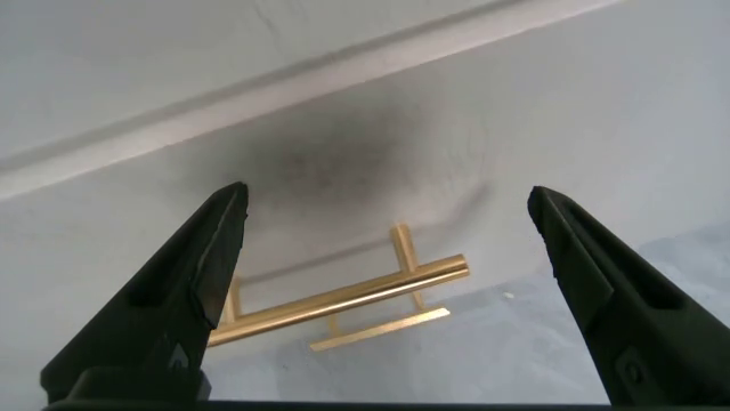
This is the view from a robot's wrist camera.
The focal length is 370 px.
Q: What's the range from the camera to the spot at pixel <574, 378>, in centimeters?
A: 54.5 cm
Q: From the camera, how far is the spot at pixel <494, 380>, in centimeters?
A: 56.4 cm
